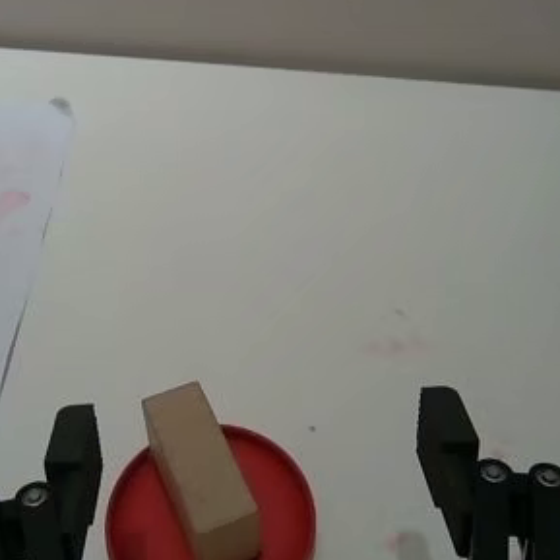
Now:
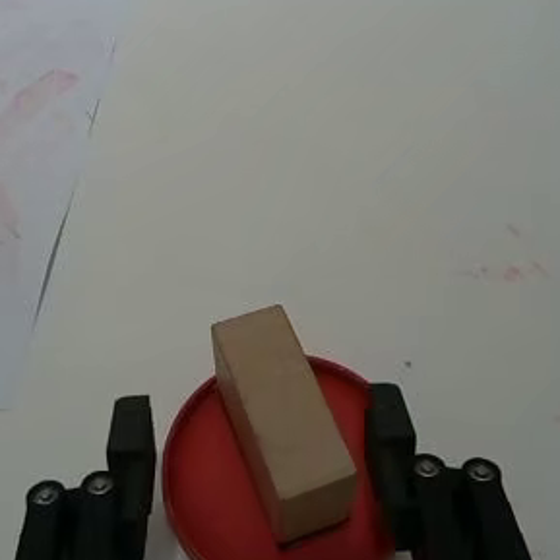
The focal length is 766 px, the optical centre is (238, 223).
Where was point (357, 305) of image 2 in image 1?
[270, 381]
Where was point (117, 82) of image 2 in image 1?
[64, 200]
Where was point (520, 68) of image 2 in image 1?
[403, 176]
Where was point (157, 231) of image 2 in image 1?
[101, 326]
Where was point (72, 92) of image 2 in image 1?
[25, 209]
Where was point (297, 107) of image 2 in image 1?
[218, 216]
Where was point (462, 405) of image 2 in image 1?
[357, 460]
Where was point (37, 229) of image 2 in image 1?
out of view
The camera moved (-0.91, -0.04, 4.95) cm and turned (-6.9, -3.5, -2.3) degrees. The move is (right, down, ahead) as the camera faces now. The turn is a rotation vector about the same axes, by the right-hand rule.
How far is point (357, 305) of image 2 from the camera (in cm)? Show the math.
In image 1: (270, 381)
Lens distortion: small
Corrected for the turn = (270, 381) rotated by (6.9, 3.5, 2.3) degrees = (312, 289)
Parallax in x = 312 − 357 = -45 px
Pixels from centre = 312 − 238 = 74 px
Depth = (focal length × move right − pixels from centre × move ahead) ÷ parallax = (766 × (-0.91) − 74 × 4.95) ÷ (-45) = (-697.06 − 366.3) ÷ (-45) = -1063.36 ÷ (-45) = 23.6 cm
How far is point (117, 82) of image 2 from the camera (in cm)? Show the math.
In image 1: (64, 200)
Lens distortion: small
Corrected for the turn = (64, 200) rotated by (6.9, 3.5, 2.3) degrees = (114, 102)
Parallax in y = 102 − 82 = 20 px
Pixels from centre = 102 − 223 = -121 px
Depth = (focal length × move down − pixels from centre × move ahead) ÷ parallax = (766 × (-0.04) − (-121) × 4.95) ÷ 20 = (-30.64 − (-598.95)) ÷ 20 = 568.31 ÷ 20 = 28.4 cm
